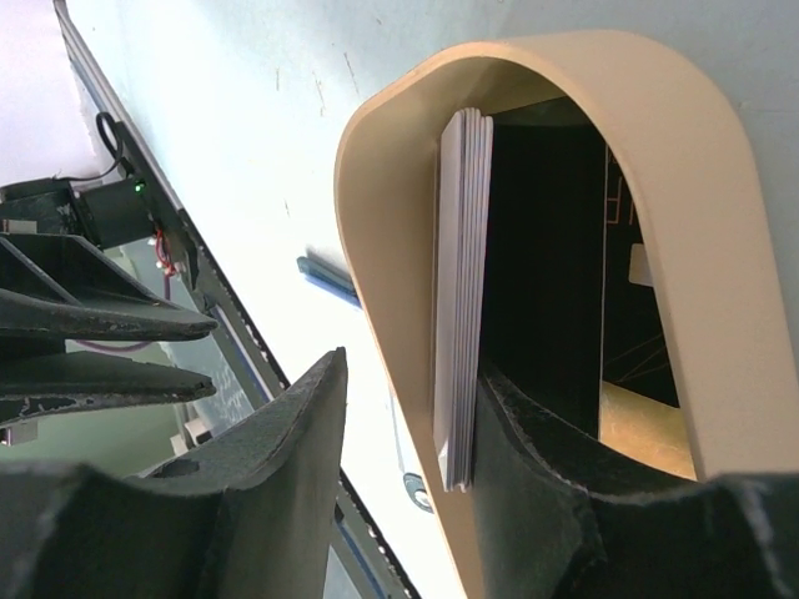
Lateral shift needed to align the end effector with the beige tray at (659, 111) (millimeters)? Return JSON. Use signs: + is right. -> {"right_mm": 42}
